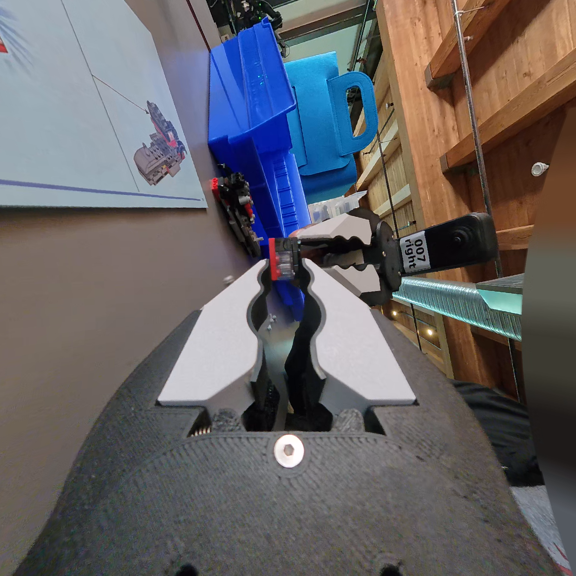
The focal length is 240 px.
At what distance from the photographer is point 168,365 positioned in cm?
7.3

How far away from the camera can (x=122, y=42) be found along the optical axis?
139 mm

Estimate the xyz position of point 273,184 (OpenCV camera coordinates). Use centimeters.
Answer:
(-3.0, -21.2, 49.6)

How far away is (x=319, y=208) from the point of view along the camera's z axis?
189.6 centimetres

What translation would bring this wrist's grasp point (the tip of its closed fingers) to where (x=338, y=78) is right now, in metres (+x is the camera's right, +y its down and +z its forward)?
(0.124, -0.497, 0.440)

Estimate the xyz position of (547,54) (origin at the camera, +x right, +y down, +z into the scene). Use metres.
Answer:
(2.363, -2.133, 2.204)

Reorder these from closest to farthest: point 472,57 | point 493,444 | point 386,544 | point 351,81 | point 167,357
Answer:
1. point 386,544
2. point 167,357
3. point 493,444
4. point 351,81
5. point 472,57

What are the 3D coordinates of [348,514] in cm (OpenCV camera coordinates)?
(1.1, 4.0, 4.2)

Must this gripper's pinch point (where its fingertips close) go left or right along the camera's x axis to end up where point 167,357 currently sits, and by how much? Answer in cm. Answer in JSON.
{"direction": "left", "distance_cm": 3.8}

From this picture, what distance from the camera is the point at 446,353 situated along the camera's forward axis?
3939 millimetres

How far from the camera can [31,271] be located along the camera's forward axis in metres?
0.07

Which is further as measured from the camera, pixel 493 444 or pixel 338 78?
pixel 338 78

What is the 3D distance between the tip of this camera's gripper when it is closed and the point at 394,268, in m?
0.15

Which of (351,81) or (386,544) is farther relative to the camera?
(351,81)

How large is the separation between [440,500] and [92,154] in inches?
5.94

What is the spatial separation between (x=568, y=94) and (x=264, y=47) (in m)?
3.13

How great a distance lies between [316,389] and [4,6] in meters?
0.15

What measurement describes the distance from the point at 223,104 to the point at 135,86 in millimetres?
186

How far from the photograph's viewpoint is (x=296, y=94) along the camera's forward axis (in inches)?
23.66

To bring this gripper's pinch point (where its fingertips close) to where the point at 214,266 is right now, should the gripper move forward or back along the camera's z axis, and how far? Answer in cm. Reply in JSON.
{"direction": "forward", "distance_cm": 5.4}

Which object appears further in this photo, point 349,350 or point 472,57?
point 472,57

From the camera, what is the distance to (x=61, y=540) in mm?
42

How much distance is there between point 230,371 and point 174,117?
20.8 centimetres

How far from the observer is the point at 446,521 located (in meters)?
0.04

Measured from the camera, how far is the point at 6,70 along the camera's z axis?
0.236 ft

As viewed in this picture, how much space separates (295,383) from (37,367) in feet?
1.13

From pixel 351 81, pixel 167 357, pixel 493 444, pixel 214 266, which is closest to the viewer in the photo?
pixel 167 357
